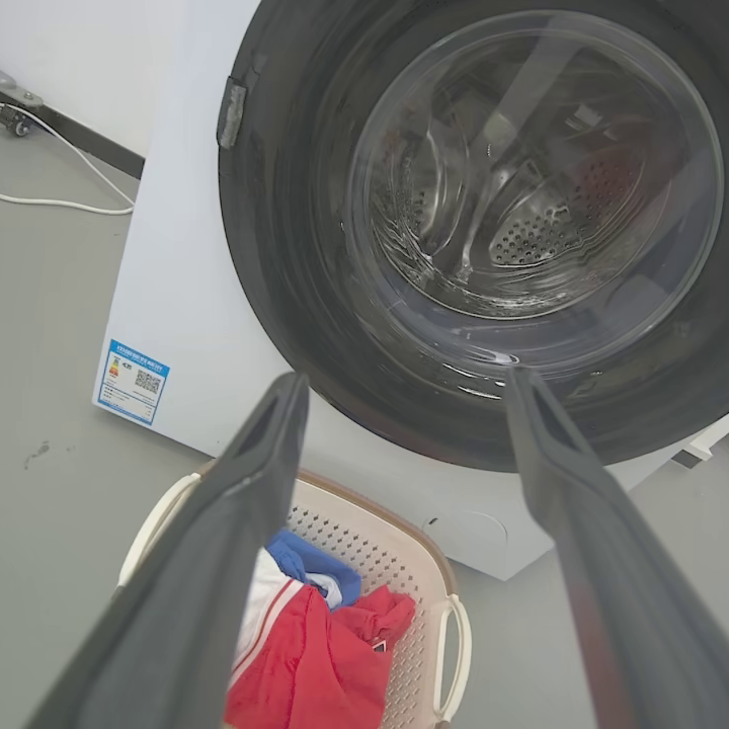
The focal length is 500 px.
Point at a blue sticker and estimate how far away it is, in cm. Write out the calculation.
Position in the image: (134, 378)
Endpoints: (104, 370), (160, 395)
Size in the image = √((160 − 104)² + (395 − 370)²) = 61 px
Real size ≈ 6.8 cm
Distance = focal length × real size / size in the image = 500 × 6.8 / 61 = 55.7 cm
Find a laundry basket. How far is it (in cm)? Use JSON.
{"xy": [349, 528], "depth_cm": 56.1}
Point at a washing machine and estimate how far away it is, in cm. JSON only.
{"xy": [592, 190], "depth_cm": 43.6}
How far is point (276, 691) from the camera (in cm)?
42.7
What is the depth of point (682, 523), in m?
1.140
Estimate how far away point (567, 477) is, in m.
0.075
